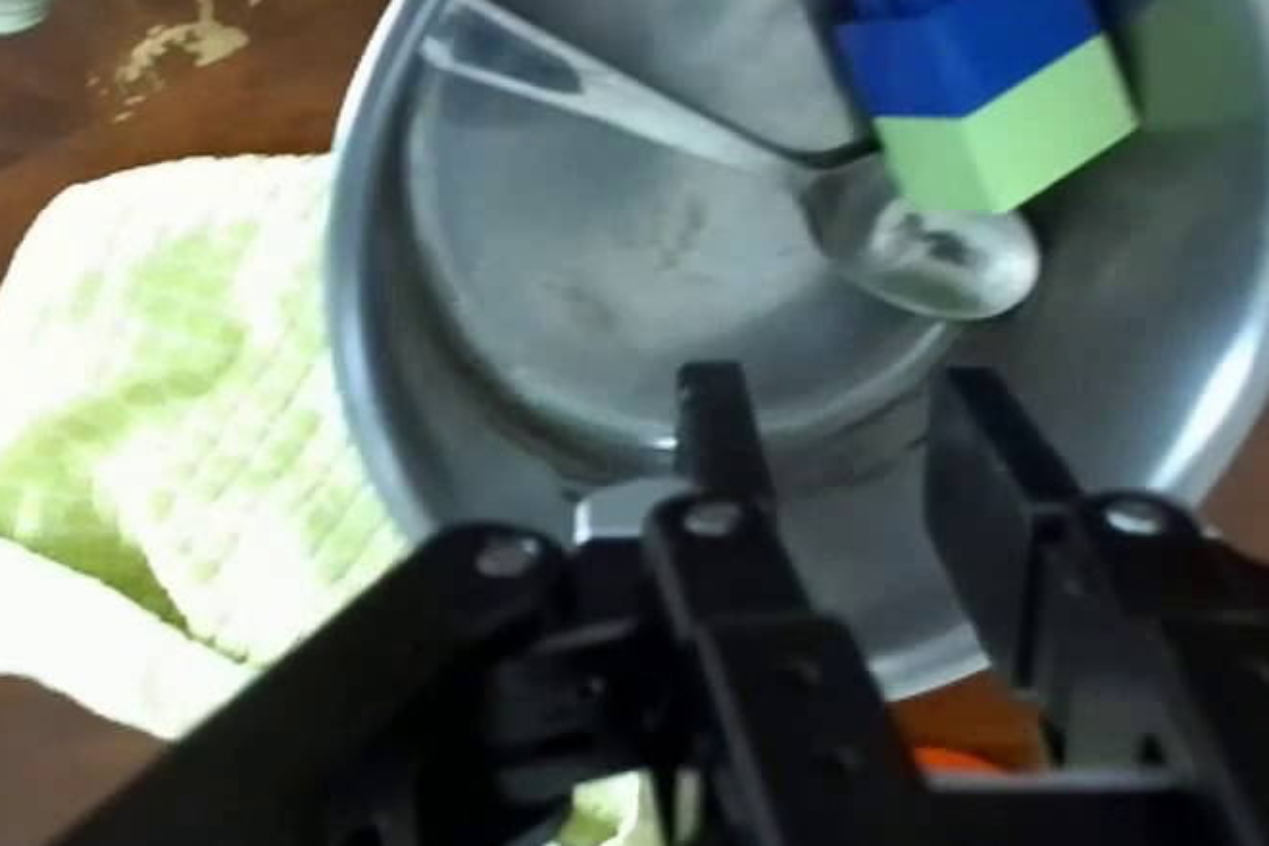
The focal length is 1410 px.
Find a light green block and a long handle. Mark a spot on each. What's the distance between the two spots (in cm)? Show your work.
Light green block: pixel (973, 164), depth ≈ 24.9 cm
Long handle: pixel (487, 43), depth ≈ 23.2 cm
Difference across the image ≈ 8.7 cm
Depth difference = 24.9 − 23.2 = 1.7 cm
Distance = √(difference across the image² + depth difference²) = √(8.7² + 1.7²) = 8.9 cm
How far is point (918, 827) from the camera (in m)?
0.080
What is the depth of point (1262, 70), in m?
0.199
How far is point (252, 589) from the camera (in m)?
0.370
